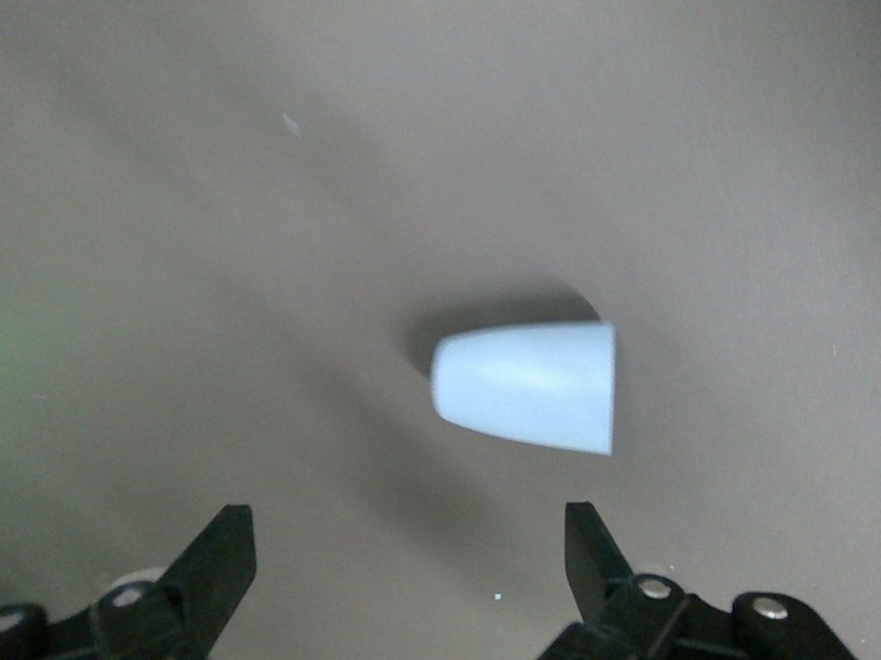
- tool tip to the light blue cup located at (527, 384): 5.9 in
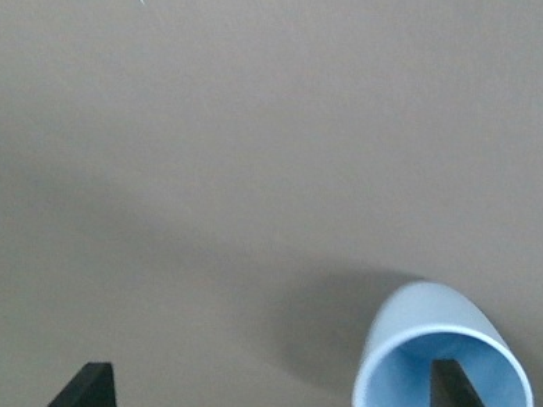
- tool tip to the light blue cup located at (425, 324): 4.3 in
